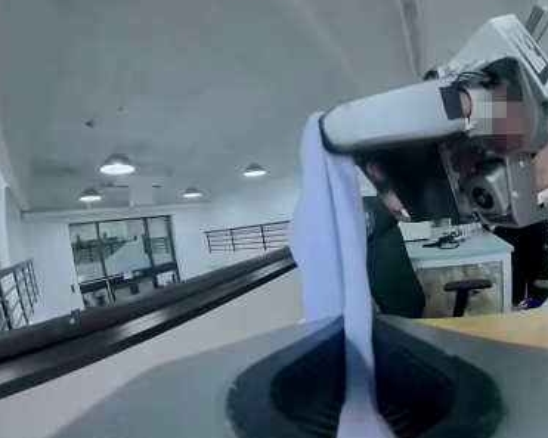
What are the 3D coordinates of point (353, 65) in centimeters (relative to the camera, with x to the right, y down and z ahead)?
(117.7, -259.9, 308.5)

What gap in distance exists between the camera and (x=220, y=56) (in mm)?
2864

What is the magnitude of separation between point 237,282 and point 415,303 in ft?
2.776

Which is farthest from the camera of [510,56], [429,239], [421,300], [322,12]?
[322,12]

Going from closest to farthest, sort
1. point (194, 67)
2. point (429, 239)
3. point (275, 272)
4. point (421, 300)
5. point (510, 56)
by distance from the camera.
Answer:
1. point (510, 56)
2. point (275, 272)
3. point (421, 300)
4. point (429, 239)
5. point (194, 67)

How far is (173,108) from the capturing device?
400.3cm

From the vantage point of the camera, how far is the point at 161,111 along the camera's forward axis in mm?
4031

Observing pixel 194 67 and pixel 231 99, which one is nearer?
pixel 194 67

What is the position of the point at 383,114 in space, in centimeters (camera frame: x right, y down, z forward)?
(4.9, -5.0, 8.8)

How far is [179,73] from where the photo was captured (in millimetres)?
3088

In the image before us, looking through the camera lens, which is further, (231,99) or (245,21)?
(231,99)

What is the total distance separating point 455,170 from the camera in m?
0.112

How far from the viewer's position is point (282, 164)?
6.389 meters

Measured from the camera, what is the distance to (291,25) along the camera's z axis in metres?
2.341

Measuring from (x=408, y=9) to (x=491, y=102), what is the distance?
10.588 ft

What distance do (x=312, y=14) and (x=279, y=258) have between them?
303.5 centimetres

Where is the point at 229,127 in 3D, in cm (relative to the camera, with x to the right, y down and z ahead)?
(-108.6, -207.0, 507.9)

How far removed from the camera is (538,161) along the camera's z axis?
0.078m

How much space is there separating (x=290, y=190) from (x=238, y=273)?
5855mm

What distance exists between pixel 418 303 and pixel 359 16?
10.719ft

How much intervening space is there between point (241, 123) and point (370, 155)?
5317mm

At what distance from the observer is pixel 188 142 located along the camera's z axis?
5450 mm

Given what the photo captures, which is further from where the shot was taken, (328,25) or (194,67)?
(194,67)
